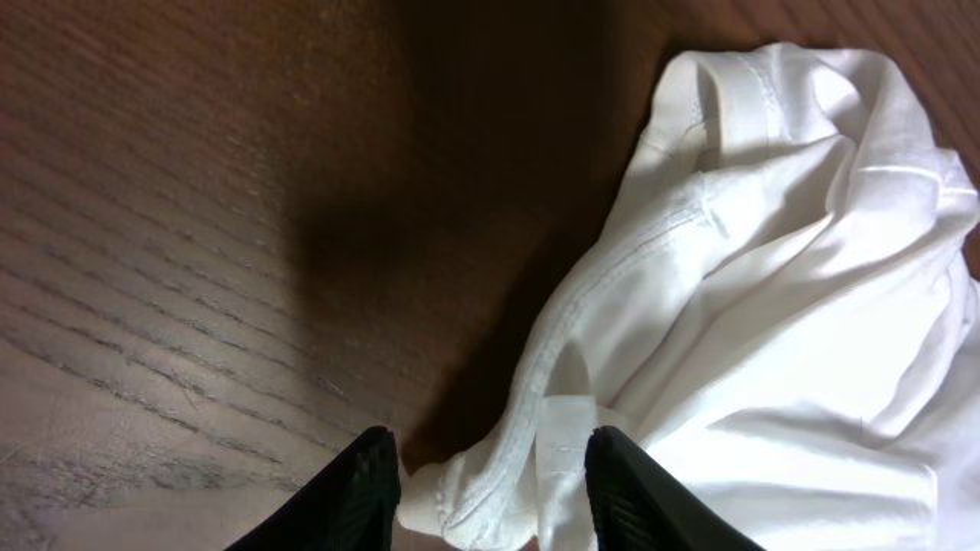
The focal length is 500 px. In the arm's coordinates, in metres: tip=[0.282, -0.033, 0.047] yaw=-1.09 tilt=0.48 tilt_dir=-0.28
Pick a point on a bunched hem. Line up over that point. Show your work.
Bunched hem: pixel (513, 458)
Spot straight below the gripper: (424, 366)
Offset right in the image ≈ 0.015 m
Offset up in the image ≈ -0.013 m
Image right, in the arm's axes = (cos(yaw), sin(yaw)) = (cos(-1.09), sin(-1.09)) = (0.462, -0.887)
Image up, in the arm's axes = (-sin(yaw), cos(yaw)) = (0.887, 0.462)
Move = offset right · image right + offset up · image up = 0.015 · (0.462, -0.887) + (-0.013) · (0.887, 0.462) = (-0.005, -0.019) m
New position = tip + move = (0.282, -0.033) + (-0.005, -0.019) = (0.277, -0.052) m
Length of the move = √((-0.005)² + (-0.019)²) = 0.01965 m
Already lined up (within 0.02 m)? 0.01965 < 0.02, so yes
